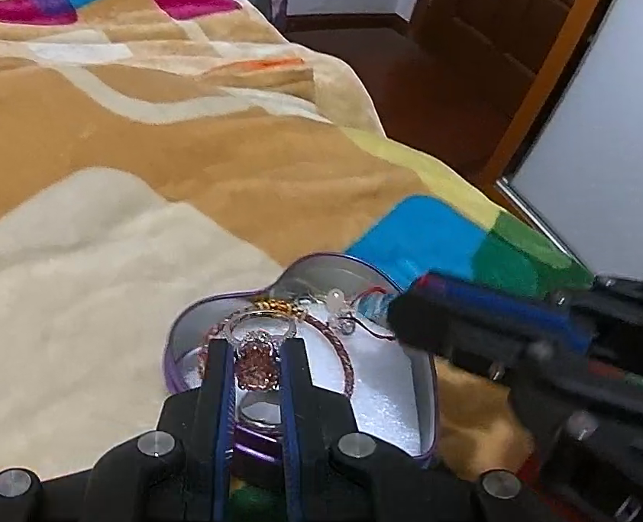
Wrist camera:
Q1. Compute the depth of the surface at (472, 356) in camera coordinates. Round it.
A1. approximately 12 cm

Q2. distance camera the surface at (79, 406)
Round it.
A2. approximately 16 cm

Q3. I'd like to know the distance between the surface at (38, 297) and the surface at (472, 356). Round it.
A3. approximately 17 cm

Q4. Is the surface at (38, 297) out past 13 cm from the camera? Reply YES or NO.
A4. YES

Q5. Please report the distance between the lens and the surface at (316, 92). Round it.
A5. approximately 47 cm

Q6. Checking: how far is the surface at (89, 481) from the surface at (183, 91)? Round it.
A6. approximately 28 cm

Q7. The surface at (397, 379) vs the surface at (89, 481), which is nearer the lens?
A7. the surface at (89, 481)

